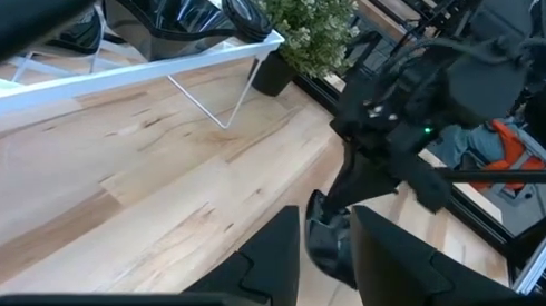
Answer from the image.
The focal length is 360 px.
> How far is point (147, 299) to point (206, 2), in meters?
Approximately 0.331 meters
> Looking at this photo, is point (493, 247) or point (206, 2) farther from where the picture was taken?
Point (493, 247)
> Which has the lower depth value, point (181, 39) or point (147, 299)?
Point (147, 299)
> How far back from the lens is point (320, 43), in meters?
Approximately 0.542 meters
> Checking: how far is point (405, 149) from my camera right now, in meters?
Approximately 0.341 meters
